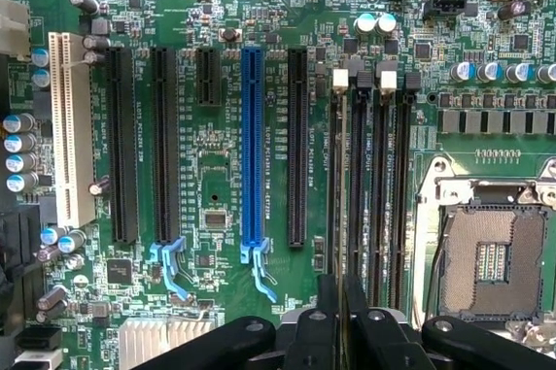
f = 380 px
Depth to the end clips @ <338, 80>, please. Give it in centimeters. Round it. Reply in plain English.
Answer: The estimated depth of the end clips @ <338, 80> from the camera is 16 cm.
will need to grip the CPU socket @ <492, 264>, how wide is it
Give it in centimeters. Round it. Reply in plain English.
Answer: The true width of the CPU socket @ <492, 264> is 5 cm.
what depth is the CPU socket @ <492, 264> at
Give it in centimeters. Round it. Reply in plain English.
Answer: The CPU socket @ <492, 264> sits 19 cm from the camera.
